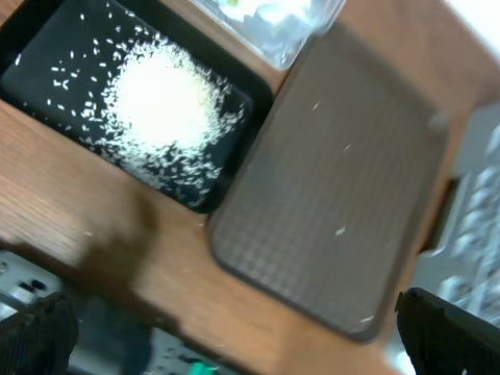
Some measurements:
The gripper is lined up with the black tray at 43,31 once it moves 8 inches to the left and 3 inches up.
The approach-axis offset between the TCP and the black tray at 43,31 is 13 inches.
